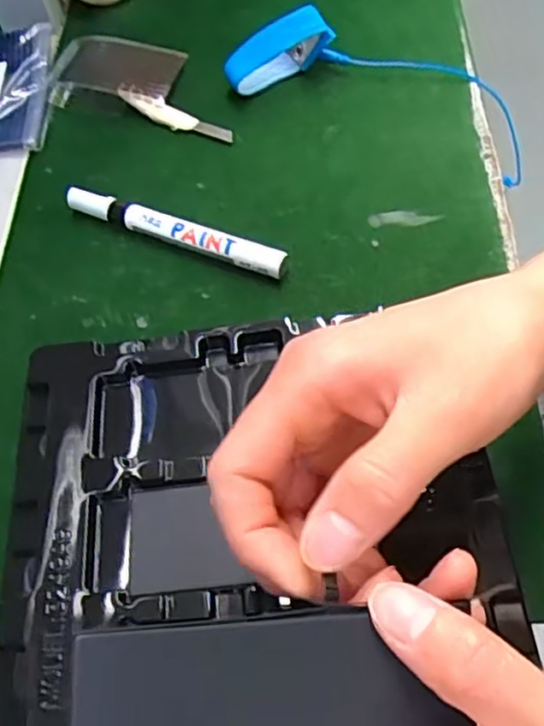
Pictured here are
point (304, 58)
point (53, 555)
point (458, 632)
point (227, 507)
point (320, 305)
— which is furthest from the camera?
point (304, 58)

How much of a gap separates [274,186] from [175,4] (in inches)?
7.59

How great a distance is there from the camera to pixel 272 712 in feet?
0.573

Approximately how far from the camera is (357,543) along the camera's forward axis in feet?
0.599

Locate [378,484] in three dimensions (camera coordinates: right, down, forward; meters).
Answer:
(0.029, 0.033, 0.180)

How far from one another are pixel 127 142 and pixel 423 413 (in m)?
0.324

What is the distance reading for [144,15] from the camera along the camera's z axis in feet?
1.598

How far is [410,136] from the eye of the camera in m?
0.428

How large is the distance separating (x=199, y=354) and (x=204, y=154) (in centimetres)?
16.2

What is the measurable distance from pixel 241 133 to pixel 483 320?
285 millimetres

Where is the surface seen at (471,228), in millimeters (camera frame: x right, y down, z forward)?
(114, -77, 384)

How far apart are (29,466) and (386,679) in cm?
20.5

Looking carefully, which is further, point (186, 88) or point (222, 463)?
point (186, 88)

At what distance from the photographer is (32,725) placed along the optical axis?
26.1 centimetres

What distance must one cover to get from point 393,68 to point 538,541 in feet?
1.044

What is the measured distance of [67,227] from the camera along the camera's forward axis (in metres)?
0.403

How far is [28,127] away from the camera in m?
0.443

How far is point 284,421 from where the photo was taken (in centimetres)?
19.6

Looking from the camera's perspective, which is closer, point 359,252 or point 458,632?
point 458,632

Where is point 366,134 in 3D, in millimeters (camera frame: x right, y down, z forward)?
(61, -148, 435)

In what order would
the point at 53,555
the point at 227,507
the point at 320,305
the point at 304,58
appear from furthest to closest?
the point at 304,58 → the point at 320,305 → the point at 53,555 → the point at 227,507

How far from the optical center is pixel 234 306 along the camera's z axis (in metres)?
0.369
